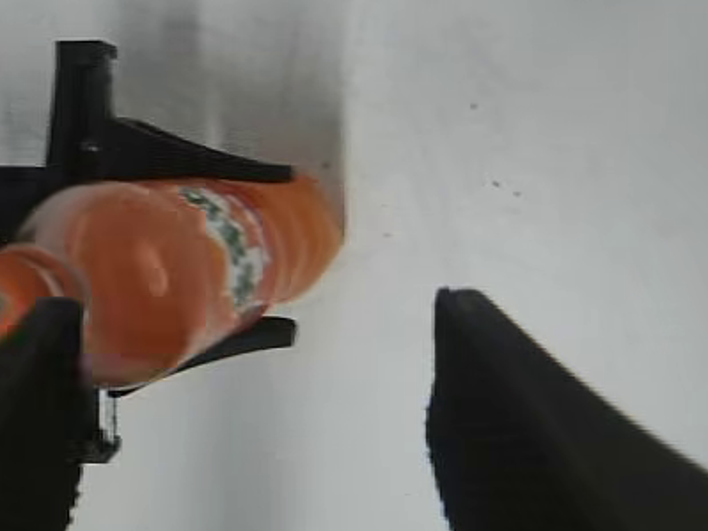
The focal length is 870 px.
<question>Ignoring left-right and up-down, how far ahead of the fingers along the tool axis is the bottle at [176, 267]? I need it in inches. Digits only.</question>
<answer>4.2</answer>
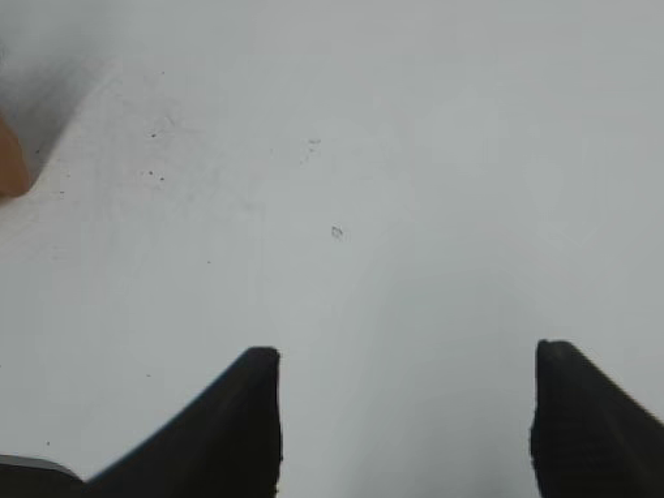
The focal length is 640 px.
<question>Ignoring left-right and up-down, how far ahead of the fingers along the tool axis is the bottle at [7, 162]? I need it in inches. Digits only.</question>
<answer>11.2</answer>
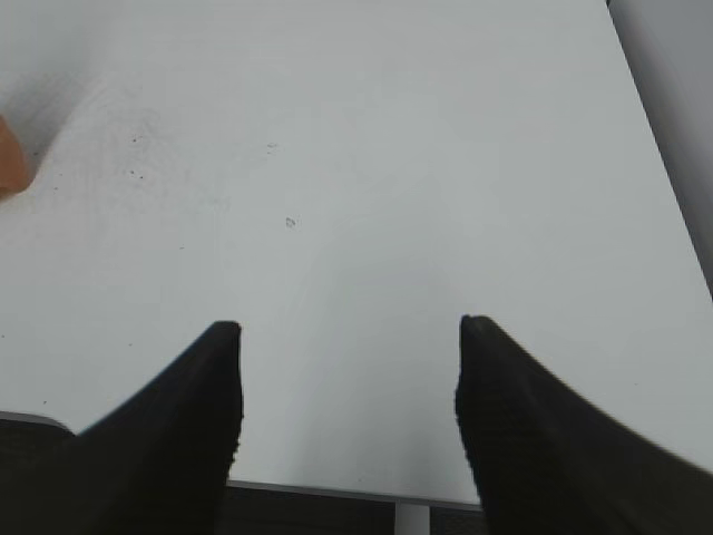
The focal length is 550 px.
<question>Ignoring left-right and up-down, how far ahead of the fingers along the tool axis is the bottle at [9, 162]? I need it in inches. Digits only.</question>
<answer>11.2</answer>
